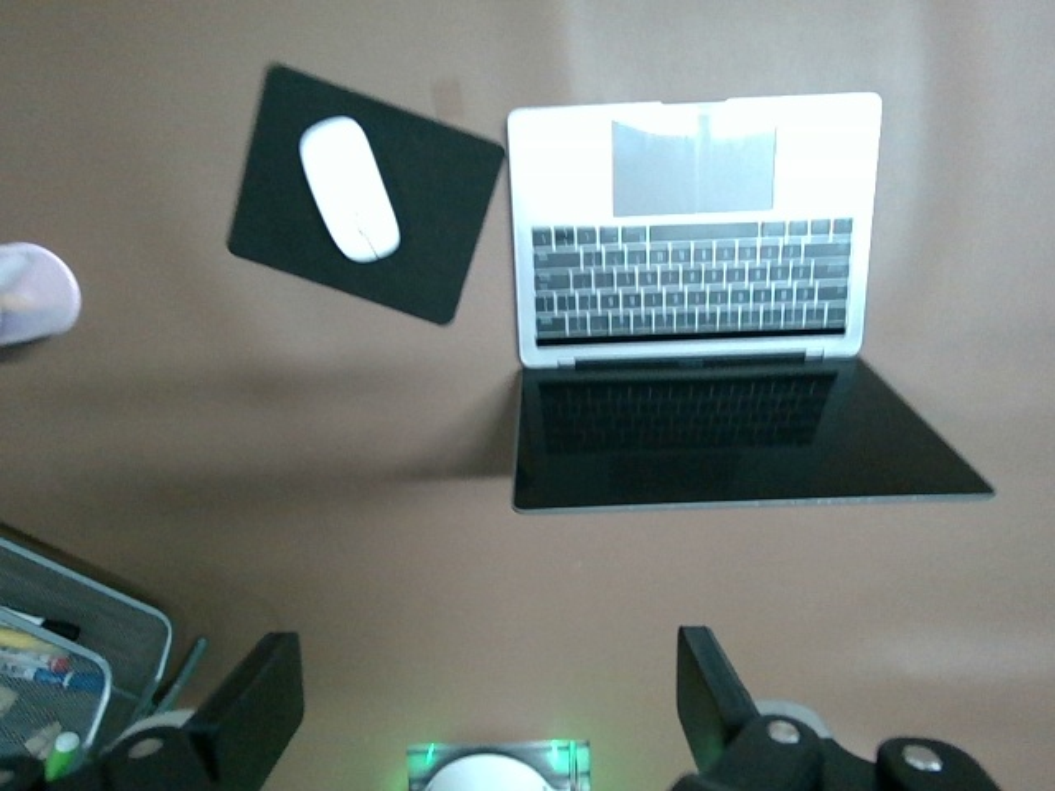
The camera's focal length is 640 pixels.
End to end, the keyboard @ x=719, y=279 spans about 27.0 centimetres.
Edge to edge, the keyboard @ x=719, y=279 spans 9.6 centimetres.
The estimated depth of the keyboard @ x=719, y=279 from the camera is 55.0 centimetres.
